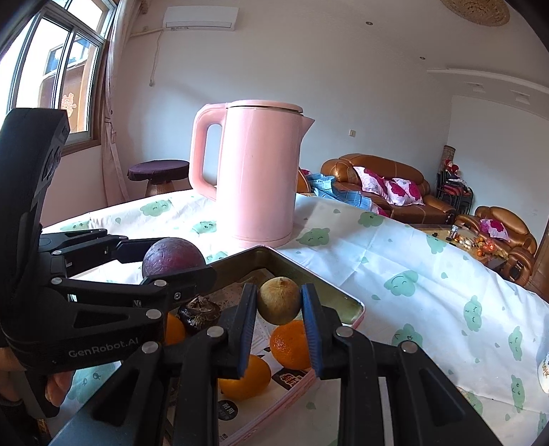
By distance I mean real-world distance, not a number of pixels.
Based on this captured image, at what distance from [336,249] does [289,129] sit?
0.210 meters

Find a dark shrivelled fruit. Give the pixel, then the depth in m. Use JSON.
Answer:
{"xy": [200, 314], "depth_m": 0.175}

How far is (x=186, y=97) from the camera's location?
191.3 cm

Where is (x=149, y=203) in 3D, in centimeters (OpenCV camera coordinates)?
(-25.6, -4.3, 39.4)

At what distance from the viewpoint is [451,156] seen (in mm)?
3123

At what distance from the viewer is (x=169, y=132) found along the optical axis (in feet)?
6.597

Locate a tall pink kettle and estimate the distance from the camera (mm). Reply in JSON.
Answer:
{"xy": [260, 174], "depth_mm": 310}

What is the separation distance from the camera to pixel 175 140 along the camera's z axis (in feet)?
6.785

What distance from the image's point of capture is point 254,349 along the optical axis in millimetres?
176

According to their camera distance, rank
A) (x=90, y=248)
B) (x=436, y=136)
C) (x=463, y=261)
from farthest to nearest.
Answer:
(x=436, y=136) → (x=463, y=261) → (x=90, y=248)

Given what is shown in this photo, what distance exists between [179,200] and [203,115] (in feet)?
0.642

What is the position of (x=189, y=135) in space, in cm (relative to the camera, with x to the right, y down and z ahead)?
(-92.1, -95.0, 209.9)

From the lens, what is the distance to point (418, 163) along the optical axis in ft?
10.304

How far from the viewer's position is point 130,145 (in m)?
1.896

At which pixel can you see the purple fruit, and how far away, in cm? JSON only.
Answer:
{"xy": [173, 257], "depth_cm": 13.1}

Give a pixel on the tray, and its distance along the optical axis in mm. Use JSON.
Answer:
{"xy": [310, 273], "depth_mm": 227}

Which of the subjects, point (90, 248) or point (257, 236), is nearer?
point (90, 248)

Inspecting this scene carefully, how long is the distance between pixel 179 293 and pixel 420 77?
14.274 feet

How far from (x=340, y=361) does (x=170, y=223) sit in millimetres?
391

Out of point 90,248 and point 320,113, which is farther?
point 320,113

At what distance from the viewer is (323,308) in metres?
0.093
